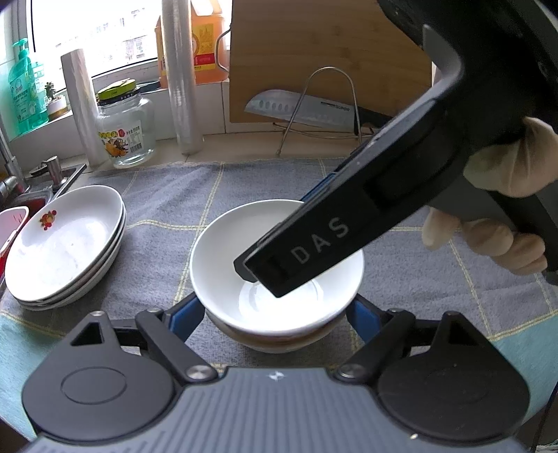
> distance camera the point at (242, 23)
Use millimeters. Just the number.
305
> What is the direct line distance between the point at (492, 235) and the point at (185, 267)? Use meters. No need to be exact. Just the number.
0.25
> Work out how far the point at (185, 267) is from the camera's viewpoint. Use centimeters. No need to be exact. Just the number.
24
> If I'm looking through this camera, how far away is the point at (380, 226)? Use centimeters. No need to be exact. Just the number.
7
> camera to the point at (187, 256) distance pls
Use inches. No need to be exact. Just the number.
10
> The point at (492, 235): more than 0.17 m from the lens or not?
No
